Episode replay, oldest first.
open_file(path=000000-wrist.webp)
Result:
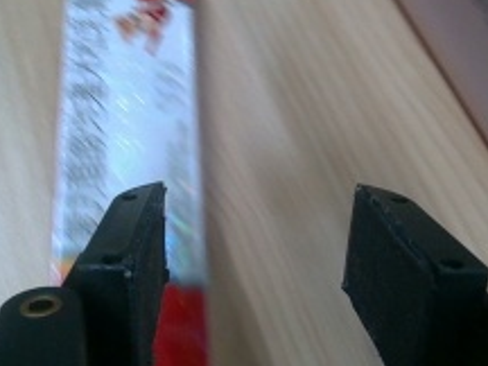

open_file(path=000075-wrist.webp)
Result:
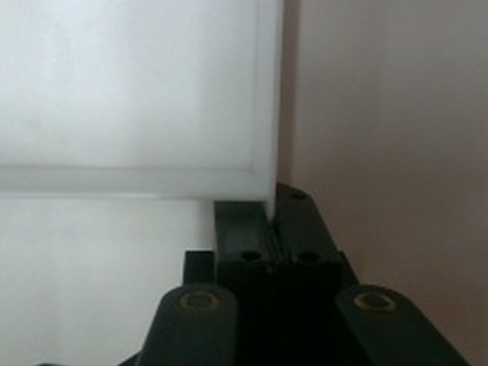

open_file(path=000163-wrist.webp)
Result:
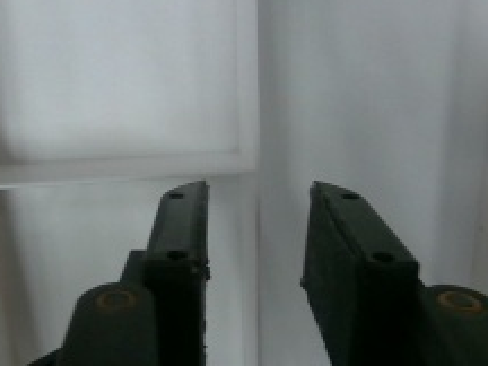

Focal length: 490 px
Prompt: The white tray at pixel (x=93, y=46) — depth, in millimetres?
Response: around 130 mm

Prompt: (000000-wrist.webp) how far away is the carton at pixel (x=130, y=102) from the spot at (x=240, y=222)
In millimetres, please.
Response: around 51 mm

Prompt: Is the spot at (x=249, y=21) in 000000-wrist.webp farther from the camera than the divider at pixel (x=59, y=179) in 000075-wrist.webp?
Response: yes

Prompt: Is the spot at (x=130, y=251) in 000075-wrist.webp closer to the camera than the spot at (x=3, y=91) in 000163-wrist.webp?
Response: no

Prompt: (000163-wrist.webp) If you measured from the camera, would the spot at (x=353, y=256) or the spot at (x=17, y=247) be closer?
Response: the spot at (x=353, y=256)

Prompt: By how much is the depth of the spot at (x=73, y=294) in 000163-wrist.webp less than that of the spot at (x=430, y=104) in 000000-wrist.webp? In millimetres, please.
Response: 37 mm

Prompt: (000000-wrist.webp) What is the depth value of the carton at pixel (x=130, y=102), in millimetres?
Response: around 145 mm

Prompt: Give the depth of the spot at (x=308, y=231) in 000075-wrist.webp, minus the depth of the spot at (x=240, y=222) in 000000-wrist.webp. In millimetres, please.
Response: -61 mm

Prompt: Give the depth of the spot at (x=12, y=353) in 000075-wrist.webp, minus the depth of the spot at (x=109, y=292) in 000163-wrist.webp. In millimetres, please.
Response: 111 mm

